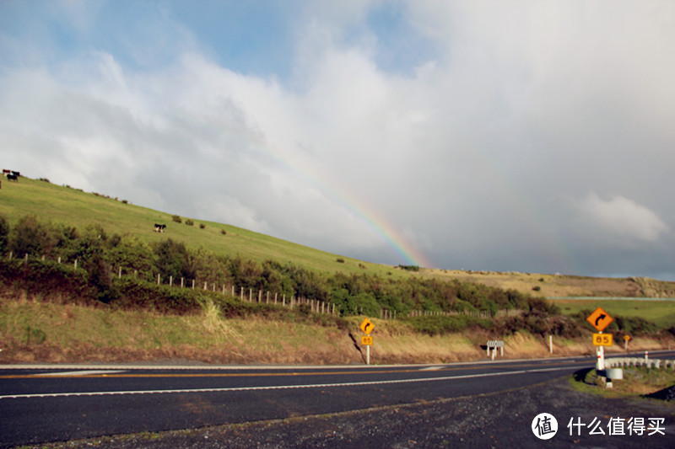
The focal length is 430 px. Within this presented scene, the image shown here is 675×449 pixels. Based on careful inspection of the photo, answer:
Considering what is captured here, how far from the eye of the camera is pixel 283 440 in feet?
24.7

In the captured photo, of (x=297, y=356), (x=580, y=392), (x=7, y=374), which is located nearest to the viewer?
(x=7, y=374)

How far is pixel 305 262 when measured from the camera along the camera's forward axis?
68438mm

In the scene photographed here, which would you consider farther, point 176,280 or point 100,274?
point 176,280

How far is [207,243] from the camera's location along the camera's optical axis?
5644 centimetres

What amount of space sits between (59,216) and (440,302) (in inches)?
1806

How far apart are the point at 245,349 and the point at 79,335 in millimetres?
8899

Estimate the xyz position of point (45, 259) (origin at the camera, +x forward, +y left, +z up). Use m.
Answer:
(24.80, 16.88, -2.00)

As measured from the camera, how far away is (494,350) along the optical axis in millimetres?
41812

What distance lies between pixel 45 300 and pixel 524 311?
59634 millimetres

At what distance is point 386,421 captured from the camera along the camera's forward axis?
373 inches

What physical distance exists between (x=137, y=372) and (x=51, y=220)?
1371 inches

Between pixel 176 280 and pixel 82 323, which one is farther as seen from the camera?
pixel 176 280

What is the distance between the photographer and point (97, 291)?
24016mm

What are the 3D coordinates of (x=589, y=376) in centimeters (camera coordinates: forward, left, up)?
(2116, -1244, -750)

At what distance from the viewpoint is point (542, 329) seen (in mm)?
56125

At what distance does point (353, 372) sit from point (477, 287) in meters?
55.6

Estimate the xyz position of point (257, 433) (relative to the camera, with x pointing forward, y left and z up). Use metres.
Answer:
(7.85, 1.46, -3.84)

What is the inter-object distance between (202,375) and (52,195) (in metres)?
55.1

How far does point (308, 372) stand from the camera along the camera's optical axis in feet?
66.5

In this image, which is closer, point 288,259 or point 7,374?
point 7,374

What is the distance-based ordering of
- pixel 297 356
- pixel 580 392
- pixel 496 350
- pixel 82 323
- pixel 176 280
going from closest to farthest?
pixel 580 392 < pixel 82 323 < pixel 297 356 < pixel 176 280 < pixel 496 350

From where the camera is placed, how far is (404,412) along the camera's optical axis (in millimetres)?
10625
